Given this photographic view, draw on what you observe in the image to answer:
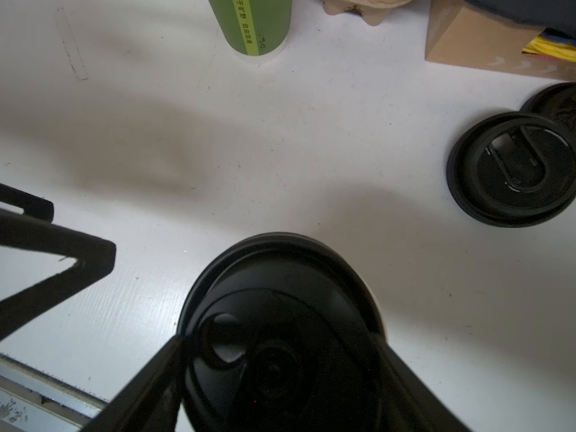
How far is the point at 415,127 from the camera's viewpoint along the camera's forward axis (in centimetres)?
23.0

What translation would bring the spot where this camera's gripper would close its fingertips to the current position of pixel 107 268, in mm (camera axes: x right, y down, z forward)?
(-84, -24, 21)

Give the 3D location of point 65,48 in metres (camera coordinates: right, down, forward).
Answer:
(-0.240, -0.169, 0.244)

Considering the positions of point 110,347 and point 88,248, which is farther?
point 110,347

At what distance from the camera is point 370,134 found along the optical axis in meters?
0.229

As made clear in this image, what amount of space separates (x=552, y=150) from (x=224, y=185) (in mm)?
262

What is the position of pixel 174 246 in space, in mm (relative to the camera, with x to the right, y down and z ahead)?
(-105, 26, 220)

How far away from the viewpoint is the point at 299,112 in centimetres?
23.3

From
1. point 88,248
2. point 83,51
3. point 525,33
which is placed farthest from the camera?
point 83,51

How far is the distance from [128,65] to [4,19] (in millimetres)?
159

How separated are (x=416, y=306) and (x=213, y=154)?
0.221 meters

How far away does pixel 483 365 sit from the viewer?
207mm

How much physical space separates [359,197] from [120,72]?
0.270 metres

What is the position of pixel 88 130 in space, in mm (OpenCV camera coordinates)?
(-203, -82, 234)

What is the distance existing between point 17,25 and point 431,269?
0.486m

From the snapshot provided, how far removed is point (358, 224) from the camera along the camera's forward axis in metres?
0.221

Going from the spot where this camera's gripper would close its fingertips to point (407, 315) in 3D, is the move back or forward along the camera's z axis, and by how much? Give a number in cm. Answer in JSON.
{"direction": "forward", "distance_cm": 11.6}

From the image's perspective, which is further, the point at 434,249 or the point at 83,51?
the point at 83,51

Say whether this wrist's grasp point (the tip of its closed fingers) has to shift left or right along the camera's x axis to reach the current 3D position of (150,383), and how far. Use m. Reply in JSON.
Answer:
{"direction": "left", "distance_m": 0.032}

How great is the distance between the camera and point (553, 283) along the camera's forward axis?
21.3cm

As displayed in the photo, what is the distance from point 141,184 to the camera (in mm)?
227

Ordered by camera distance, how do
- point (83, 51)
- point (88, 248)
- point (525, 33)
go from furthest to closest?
point (83, 51)
point (525, 33)
point (88, 248)

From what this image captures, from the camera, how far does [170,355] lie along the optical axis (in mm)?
77

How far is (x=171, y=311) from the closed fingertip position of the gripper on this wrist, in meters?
0.158

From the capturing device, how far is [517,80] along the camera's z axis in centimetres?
23.3

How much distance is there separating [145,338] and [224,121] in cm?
20.1
